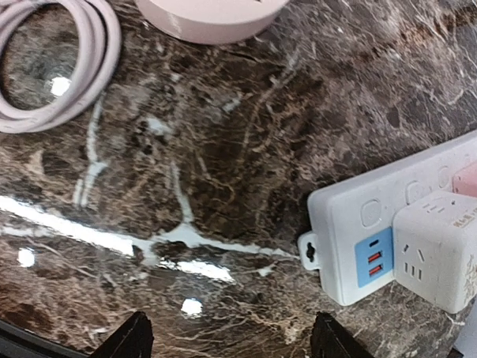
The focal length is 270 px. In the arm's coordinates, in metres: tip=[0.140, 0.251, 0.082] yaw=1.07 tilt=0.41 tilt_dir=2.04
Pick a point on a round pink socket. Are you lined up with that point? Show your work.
Round pink socket: at (200, 21)
Where the gripper would land: (205, 261)
Error right in the image: about -0.005 m
Error up in the image: about 0.134 m
Image right, in the arm's axes = (cos(yaw), sin(yaw)) = (cos(1.07), sin(1.07)) = (0.480, 0.877)
Image up, in the arm's axes = (-sin(yaw), cos(yaw)) = (-0.877, 0.480)
Move = error right * image right + error up * image up = -0.005 * (0.480, 0.877) + 0.134 * (-0.877, 0.480) = (-0.120, 0.060) m
Target = tip + move = (0.140, 0.251) + (-0.120, 0.060) = (0.020, 0.311) m
Length of the move = sqrt((-0.120)^2 + 0.060^2) = 0.134 m
Lined up (within 0.02 m)? 0.134 >= 0.02, so no
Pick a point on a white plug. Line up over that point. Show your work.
White plug: at (443, 231)
Where the gripper would land: (205, 261)
Error right in the image: about 0.115 m
Error up in the image: about 0.027 m
Image right, in the arm's axes = (cos(yaw), sin(yaw)) = (cos(1.07), sin(1.07)) = (0.480, 0.877)
Image up, in the arm's axes = (-sin(yaw), cos(yaw)) = (-0.877, 0.480)
Move = error right * image right + error up * image up = 0.115 * (0.480, 0.877) + 0.027 * (-0.877, 0.480) = (0.032, 0.114) m
Target = tip + move = (0.140, 0.251) + (0.032, 0.114) = (0.172, 0.365) m
Length of the move = sqrt(0.032^2 + 0.114^2) = 0.118 m
Lined up before moving (within 0.02 m)? 0.118 >= 0.02, so no
